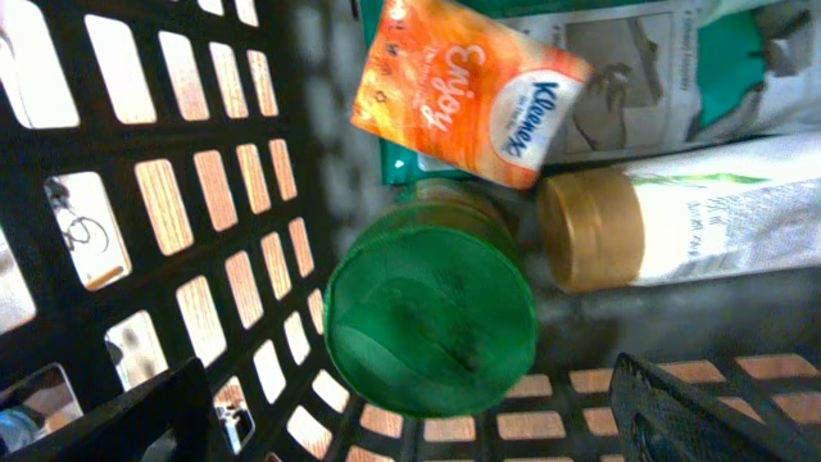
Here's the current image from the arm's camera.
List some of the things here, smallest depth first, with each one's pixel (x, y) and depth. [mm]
- green printed package: [430, 312]; 118 mm
- orange Kleenex packet: [444, 80]; 137 mm
- white labeled bottle: [751, 207]; 144 mm
- black plastic basket: [240, 139]; 146 mm

